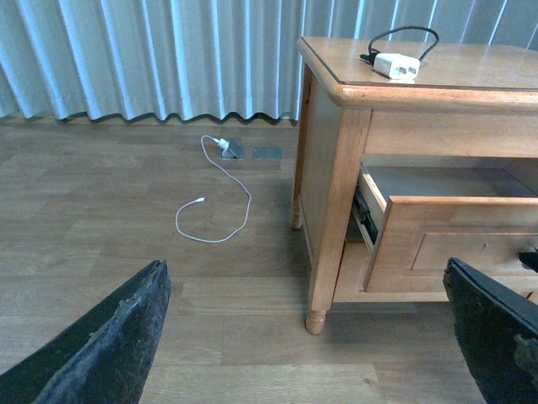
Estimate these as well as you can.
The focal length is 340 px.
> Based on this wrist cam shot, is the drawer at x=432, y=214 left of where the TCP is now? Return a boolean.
False
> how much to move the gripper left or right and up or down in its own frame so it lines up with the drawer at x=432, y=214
Right by 17.4 cm; down by 12.4 cm.
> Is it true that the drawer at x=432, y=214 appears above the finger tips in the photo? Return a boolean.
True.
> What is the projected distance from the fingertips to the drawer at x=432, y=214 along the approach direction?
24.1 cm.
